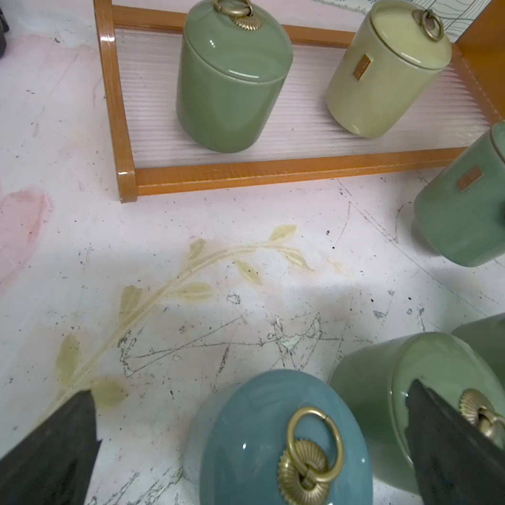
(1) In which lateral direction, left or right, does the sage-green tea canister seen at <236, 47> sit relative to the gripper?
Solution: Left.
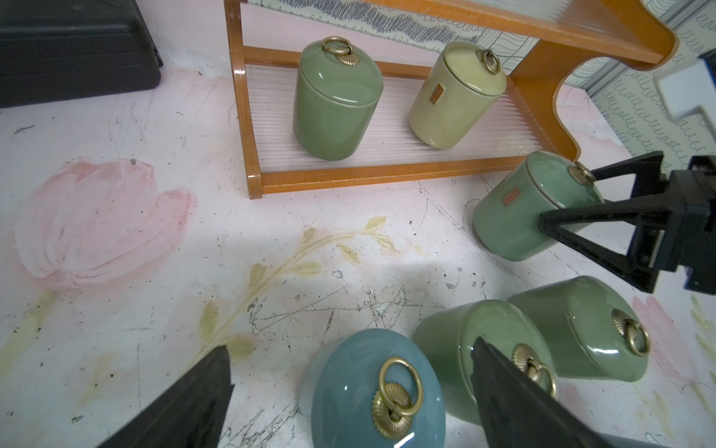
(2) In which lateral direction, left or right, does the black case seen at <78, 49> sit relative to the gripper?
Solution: Left.
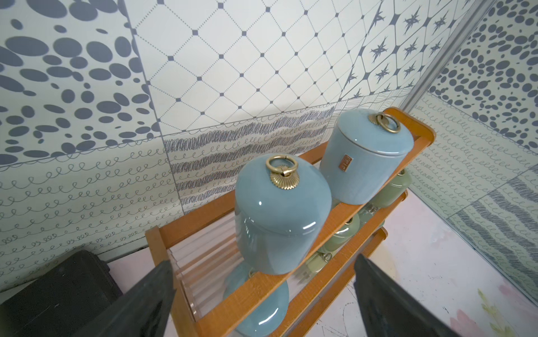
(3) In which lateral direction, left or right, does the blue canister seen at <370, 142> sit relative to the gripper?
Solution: Right.
